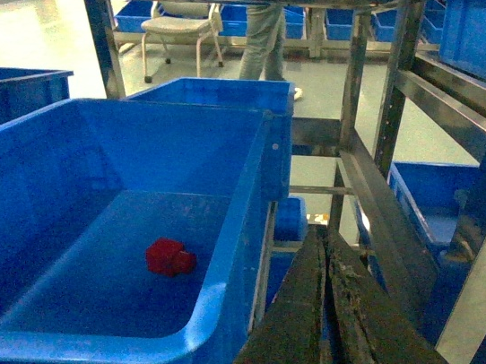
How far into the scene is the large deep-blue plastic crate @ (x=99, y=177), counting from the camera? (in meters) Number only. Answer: 0.617
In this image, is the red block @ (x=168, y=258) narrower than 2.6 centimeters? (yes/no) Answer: no
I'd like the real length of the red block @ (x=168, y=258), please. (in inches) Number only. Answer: 2.5
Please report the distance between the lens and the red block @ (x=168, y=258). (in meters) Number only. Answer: 0.439
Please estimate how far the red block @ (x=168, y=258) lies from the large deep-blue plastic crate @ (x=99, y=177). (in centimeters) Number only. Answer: 26.7
